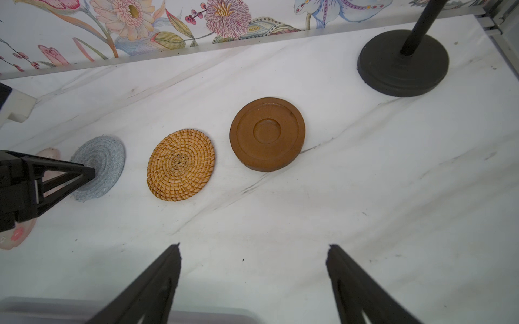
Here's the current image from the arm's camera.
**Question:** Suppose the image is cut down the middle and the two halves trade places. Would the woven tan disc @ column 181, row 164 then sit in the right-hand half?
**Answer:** yes

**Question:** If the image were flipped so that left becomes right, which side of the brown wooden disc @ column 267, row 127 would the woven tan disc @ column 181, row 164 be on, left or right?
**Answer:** right

